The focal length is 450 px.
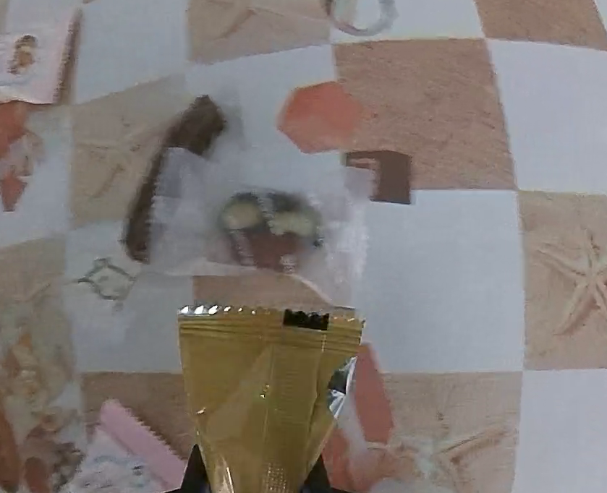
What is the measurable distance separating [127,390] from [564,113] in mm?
242

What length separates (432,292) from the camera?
0.17 metres

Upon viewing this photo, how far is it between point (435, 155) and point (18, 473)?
28.7 cm

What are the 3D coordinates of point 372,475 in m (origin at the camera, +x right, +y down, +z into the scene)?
(0.031, 0.095, 0.170)

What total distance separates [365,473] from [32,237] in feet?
0.69

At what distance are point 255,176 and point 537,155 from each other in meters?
0.12

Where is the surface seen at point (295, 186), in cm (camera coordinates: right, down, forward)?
(-0.3, -2.5, 18.9)

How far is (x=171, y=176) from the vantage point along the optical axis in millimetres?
201

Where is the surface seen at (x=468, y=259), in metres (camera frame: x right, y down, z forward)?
(0.067, 0.003, 0.173)

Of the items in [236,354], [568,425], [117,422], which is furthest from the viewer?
[117,422]

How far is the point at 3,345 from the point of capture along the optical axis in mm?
214

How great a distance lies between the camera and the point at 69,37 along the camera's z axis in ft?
0.73

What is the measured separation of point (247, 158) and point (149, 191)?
0.05 meters

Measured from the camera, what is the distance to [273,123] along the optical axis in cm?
19.4

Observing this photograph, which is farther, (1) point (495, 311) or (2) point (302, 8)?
(2) point (302, 8)

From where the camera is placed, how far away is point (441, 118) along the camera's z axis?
181 mm

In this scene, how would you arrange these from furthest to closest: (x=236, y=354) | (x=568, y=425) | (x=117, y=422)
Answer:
(x=117, y=422) → (x=568, y=425) → (x=236, y=354)

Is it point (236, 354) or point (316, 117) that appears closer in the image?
point (236, 354)

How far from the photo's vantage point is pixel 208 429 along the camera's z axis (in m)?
0.09

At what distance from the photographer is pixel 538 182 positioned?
17.0cm

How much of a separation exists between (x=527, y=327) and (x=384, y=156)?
91mm

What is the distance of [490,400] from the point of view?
165 mm

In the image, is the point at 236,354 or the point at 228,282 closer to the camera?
the point at 236,354
